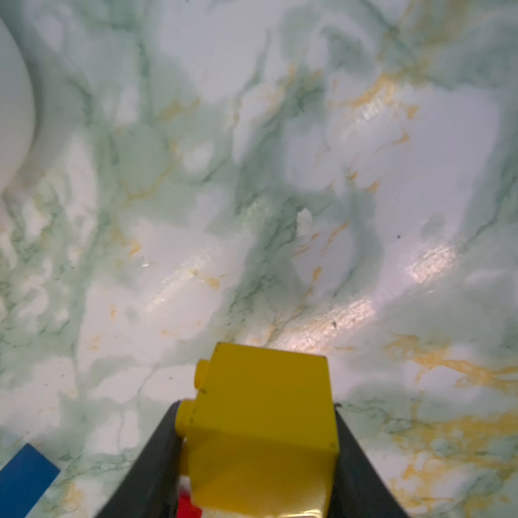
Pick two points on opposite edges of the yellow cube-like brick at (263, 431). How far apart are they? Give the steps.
Real size ~ 4.2 cm
Edge pixels: (176, 420), (338, 442)
Size in pixels = sqrt((338 - 176)**2 + (442 - 420)**2) = 163 px
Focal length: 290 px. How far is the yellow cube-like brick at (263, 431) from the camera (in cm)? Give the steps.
Distance = focal length * real size / size in pixels = 290 * 4.2 / 163 = 7.5 cm
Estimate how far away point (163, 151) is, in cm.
12.6
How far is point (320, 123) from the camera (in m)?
0.11
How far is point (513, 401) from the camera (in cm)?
12.5
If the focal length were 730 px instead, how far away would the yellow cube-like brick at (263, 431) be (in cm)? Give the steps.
Distance = focal length * real size / size in pixels = 730 * 4.2 / 163 = 18.8 cm
